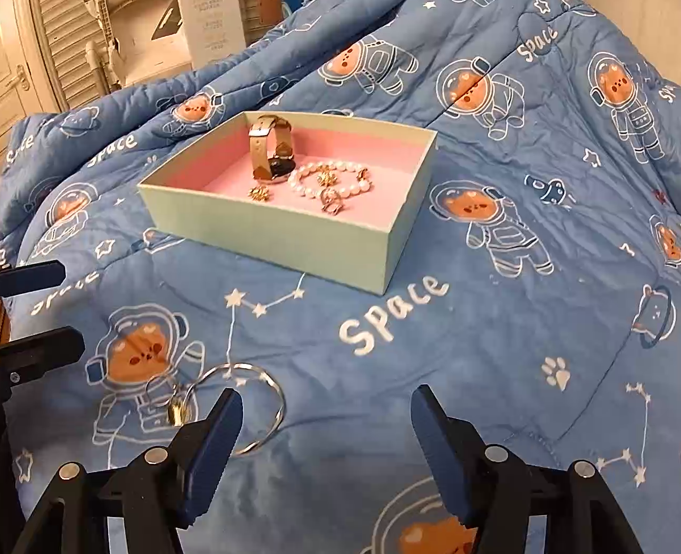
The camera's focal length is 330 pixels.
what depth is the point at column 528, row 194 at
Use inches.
10.5

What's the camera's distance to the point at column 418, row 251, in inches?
8.4

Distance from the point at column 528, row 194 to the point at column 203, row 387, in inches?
12.2

